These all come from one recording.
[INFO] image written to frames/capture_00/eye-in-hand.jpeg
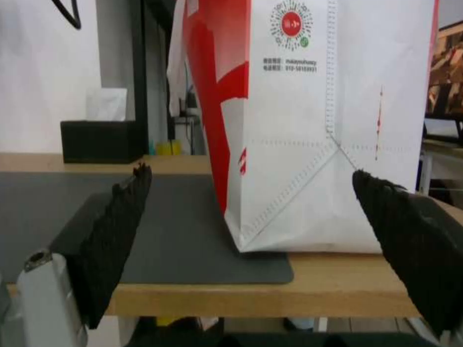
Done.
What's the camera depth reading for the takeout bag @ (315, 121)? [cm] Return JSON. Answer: {"estimate_cm": 25.8}
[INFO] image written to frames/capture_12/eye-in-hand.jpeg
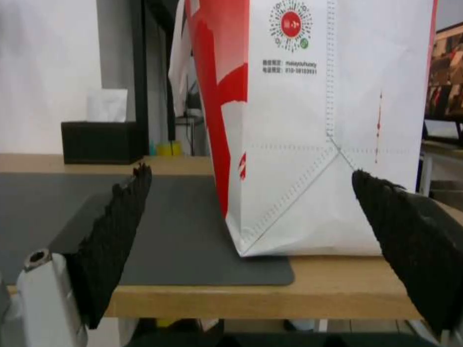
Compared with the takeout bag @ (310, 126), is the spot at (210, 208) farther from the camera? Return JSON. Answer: {"estimate": true}
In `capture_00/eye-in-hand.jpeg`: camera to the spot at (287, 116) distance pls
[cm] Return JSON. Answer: {"estimate_cm": 25.8}
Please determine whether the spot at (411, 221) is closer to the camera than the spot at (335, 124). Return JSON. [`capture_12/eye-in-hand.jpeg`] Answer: {"estimate": true}
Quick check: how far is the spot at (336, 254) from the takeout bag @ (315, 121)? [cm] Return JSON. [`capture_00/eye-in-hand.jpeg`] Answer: {"estimate_cm": 12.7}
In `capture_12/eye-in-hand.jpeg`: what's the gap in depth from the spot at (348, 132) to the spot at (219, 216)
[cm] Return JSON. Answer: {"estimate_cm": 13.4}
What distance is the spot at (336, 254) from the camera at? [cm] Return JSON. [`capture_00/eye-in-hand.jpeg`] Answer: {"estimate_cm": 29.0}
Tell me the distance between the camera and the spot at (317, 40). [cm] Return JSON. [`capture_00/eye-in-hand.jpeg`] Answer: {"estimate_cm": 25.3}
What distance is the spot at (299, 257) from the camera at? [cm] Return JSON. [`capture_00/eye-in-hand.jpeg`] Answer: {"estimate_cm": 28.5}
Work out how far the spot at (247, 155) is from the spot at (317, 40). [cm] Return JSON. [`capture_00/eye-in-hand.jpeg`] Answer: {"estimate_cm": 11.8}
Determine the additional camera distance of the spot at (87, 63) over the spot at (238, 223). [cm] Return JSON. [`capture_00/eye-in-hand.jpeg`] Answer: {"estimate_cm": 54.7}
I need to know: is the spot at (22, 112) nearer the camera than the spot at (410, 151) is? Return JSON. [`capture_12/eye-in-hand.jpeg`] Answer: {"estimate": false}
